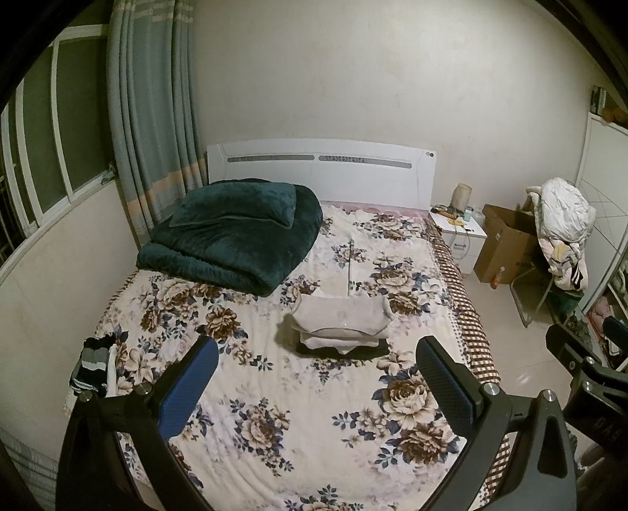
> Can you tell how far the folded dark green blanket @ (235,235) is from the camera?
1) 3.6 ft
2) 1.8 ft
1
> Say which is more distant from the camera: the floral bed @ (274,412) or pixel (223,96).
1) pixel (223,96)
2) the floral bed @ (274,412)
1
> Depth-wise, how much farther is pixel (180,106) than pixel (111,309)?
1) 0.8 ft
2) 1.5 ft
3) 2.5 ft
2
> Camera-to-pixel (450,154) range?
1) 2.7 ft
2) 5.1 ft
2
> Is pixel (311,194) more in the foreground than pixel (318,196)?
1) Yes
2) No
1
